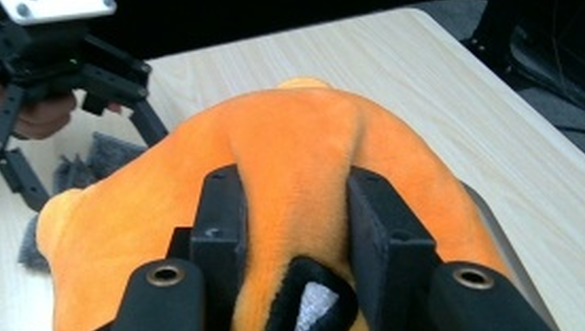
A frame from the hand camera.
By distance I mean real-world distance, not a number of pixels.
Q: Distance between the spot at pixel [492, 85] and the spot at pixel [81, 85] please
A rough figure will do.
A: 46 cm.
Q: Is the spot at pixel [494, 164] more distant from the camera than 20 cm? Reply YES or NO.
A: YES.
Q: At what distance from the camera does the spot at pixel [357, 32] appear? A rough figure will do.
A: 61 cm.
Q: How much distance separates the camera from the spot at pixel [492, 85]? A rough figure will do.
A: 56 cm.
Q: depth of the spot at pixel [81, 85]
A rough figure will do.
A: 31 cm.
